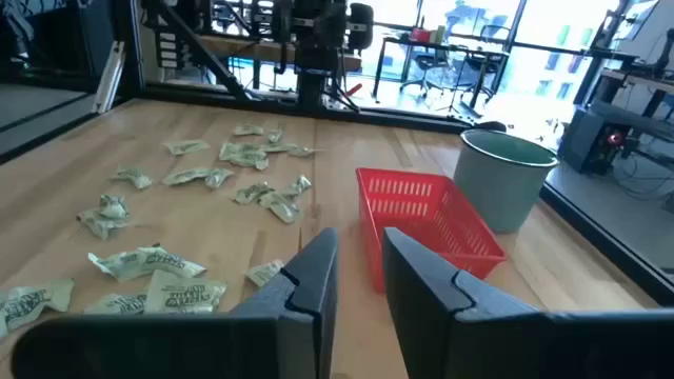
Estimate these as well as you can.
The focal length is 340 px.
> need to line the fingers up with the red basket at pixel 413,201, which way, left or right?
Right.
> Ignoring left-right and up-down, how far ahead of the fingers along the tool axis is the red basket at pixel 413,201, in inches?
11.1 inches.
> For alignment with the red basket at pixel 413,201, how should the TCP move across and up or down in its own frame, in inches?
3.2 inches right; 4.1 inches down.
